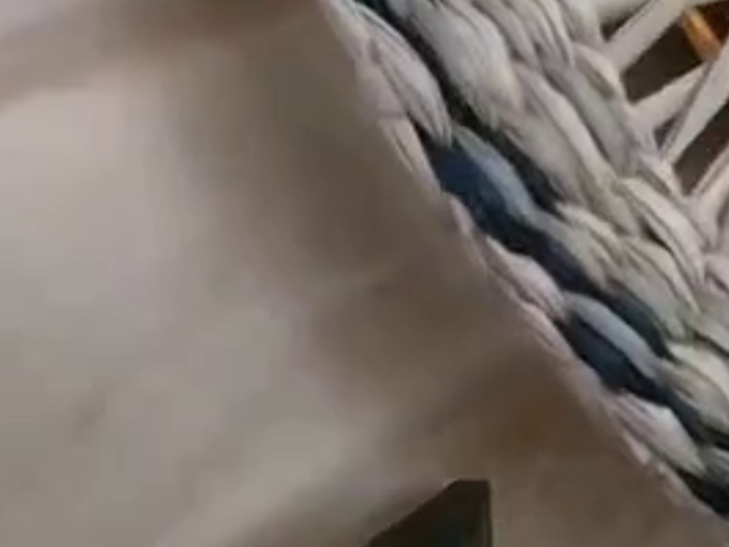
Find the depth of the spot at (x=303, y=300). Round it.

10 cm

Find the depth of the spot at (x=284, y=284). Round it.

10 cm

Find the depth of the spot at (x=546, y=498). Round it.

11 cm

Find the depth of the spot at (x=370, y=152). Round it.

11 cm

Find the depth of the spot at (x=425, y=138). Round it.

9 cm

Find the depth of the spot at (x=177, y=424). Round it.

9 cm

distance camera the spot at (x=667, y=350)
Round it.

9 cm

